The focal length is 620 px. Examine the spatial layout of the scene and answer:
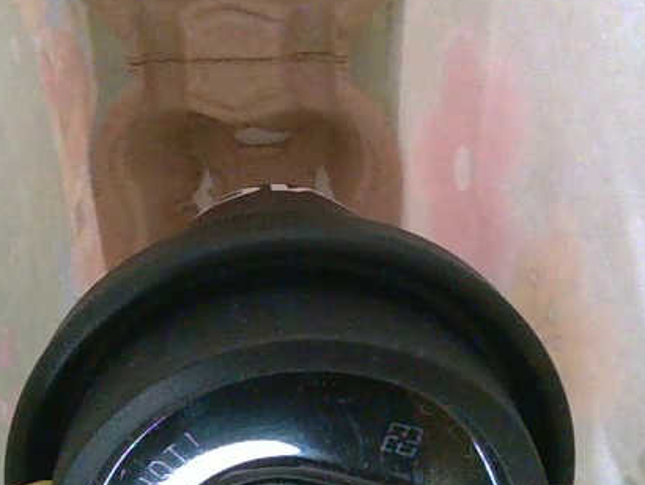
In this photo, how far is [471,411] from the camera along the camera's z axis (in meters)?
0.073

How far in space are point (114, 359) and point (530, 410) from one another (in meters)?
0.062

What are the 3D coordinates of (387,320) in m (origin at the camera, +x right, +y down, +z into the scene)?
(0.008, 0.010, 0.078)

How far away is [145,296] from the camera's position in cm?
8.2

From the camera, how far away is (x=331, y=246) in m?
0.082

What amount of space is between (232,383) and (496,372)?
0.133 feet

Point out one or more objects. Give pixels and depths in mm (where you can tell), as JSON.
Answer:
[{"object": "takeout coffee", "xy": [298, 452], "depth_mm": 74}, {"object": "brown moulded carrier", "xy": [243, 90]}]

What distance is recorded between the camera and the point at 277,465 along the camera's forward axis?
0.240 ft

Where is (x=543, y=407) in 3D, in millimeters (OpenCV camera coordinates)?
(33, 25, 93)

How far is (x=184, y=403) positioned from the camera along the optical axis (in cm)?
7.1

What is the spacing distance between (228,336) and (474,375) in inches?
1.19

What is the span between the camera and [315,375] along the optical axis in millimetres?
73

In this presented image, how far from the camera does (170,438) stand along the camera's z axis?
0.073 metres

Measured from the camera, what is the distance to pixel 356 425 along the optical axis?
0.243 feet
